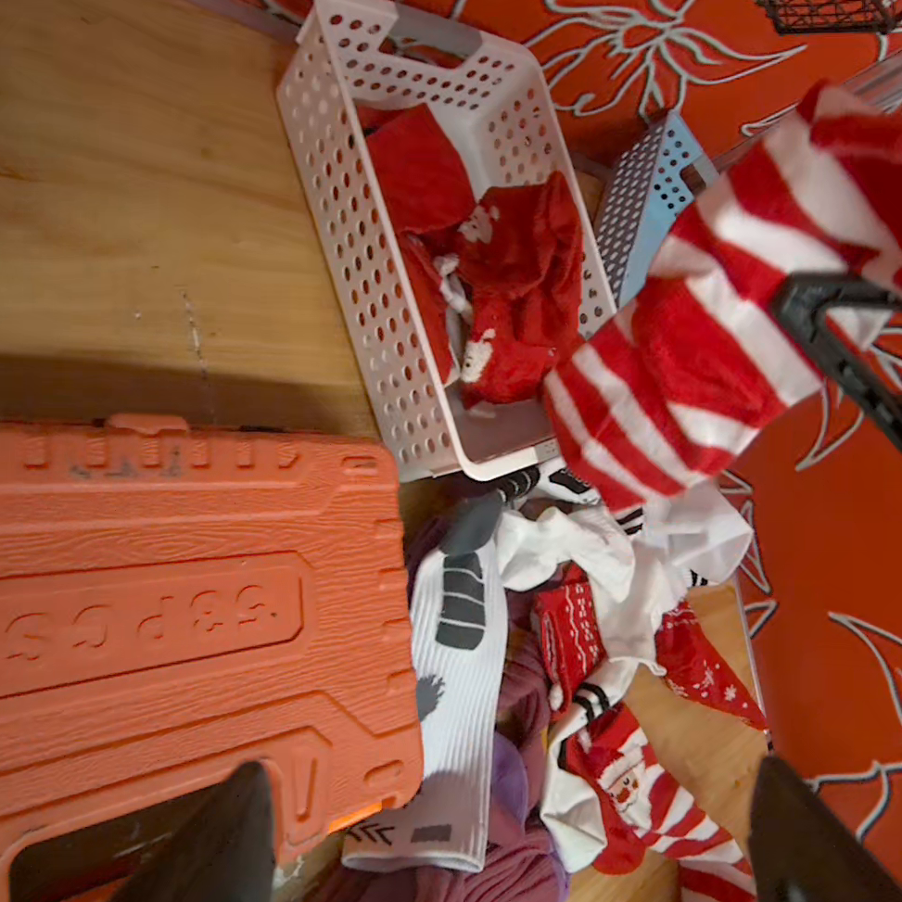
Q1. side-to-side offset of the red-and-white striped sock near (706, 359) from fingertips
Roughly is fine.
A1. Estimate: 7 centimeters right.

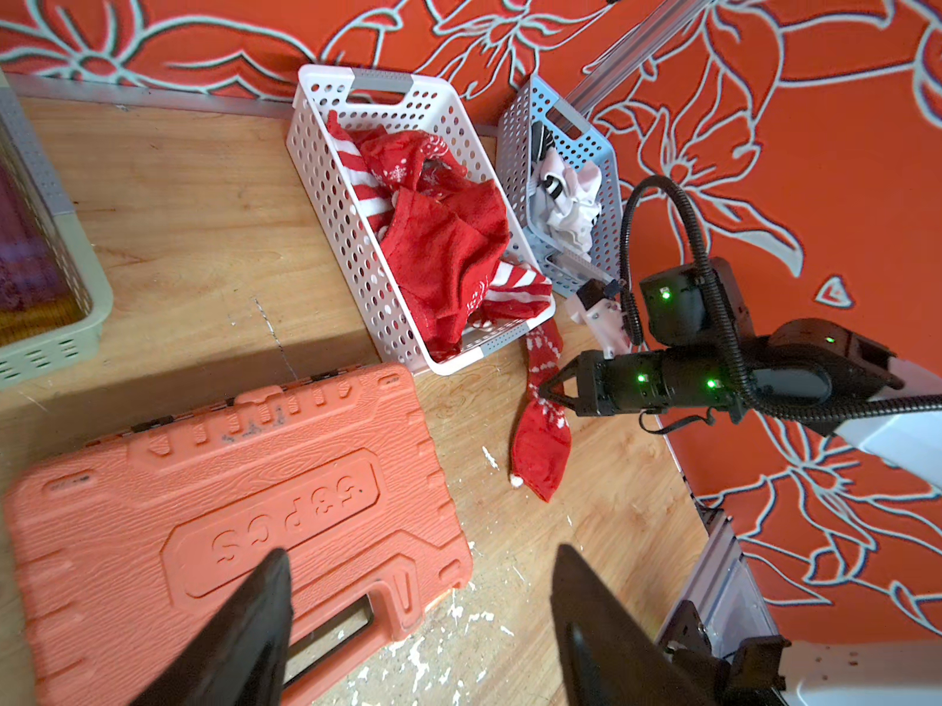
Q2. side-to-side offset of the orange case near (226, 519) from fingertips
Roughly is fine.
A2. Estimate: 12 centimeters left.

